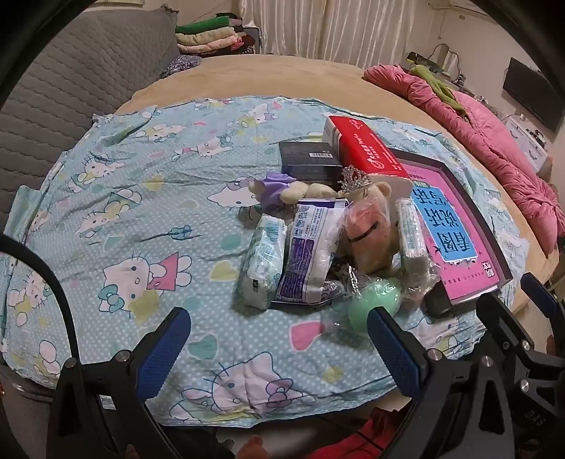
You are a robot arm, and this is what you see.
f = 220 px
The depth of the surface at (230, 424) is sixteen centimetres.
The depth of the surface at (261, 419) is sixteen centimetres.
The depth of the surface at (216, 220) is twenty-five centimetres.
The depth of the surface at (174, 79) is sixty-eight centimetres.
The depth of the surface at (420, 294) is nineteen centimetres.
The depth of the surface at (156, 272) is twenty-one centimetres.
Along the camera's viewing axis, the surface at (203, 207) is twenty-seven centimetres out.
